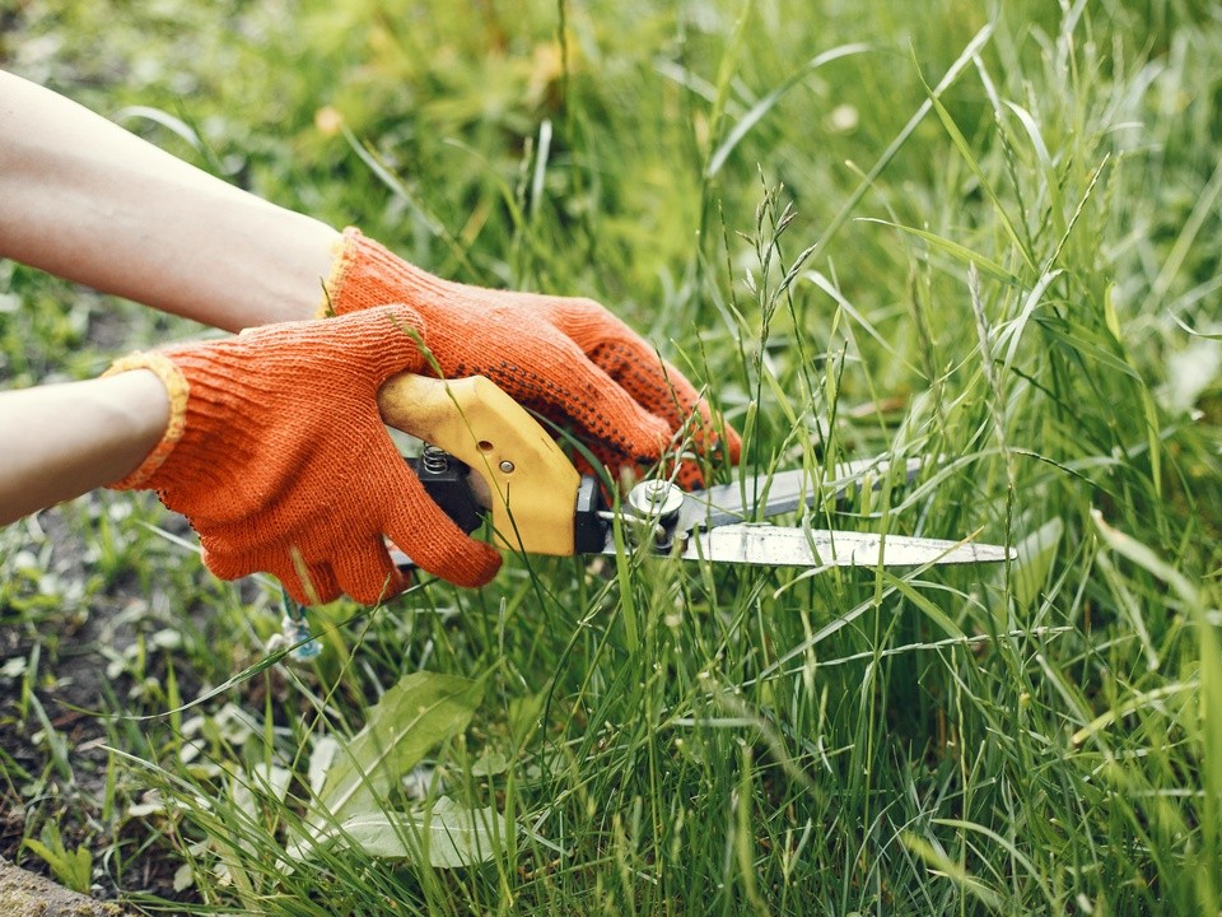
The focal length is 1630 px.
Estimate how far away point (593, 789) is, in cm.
61.2
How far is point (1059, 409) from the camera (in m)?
0.723
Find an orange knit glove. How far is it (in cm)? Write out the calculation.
Position in the image: (544, 358)
Opposite edges: (337, 259), (738, 450)
Apparent span = sqrt((738 - 337)^2 + (450 - 259)^2) = 444 px
Actual span ≈ 18.6 cm
Distance = focal length * actual span / apparent span = 1630 * 18.6 / 444 = 68.3 cm
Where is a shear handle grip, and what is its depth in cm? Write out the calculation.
Position in the image: (493, 455)
Opposite edges: (401, 373), (574, 536)
Apparent span = sqrt((574 - 401)^2 + (536 - 373)^2) = 238 px
Actual span ≈ 9.4 cm
Distance = focal length * actual span / apparent span = 1630 * 9.4 / 238 = 64.4 cm
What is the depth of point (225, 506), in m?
0.629
